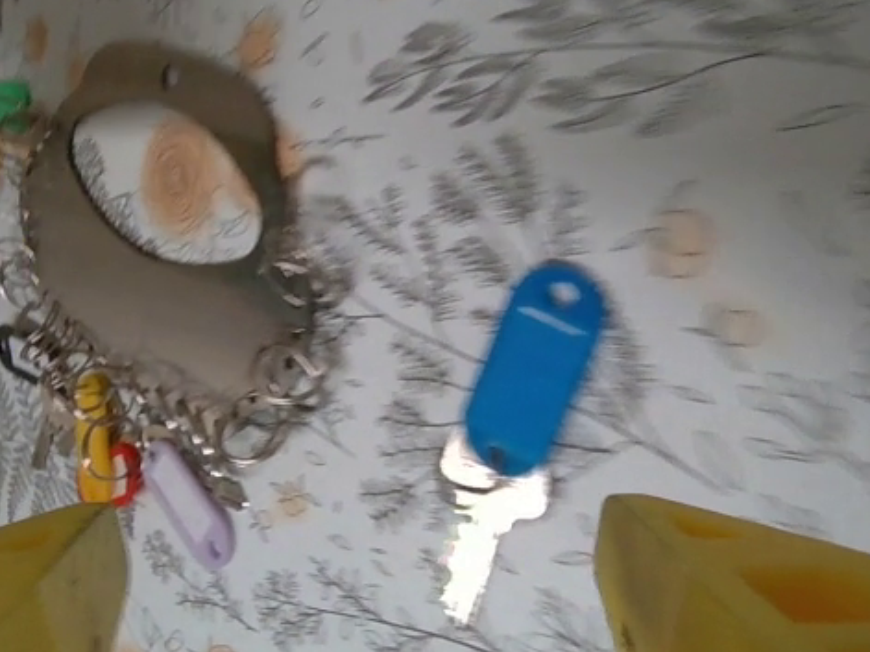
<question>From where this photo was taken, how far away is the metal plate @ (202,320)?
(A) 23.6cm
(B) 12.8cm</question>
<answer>(A)</answer>
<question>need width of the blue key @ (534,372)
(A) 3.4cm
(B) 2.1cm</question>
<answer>(B)</answer>
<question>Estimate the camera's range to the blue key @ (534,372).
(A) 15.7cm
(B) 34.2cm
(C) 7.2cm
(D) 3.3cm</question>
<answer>(A)</answer>
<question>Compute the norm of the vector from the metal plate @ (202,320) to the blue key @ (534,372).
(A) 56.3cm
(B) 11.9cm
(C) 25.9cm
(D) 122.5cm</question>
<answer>(B)</answer>
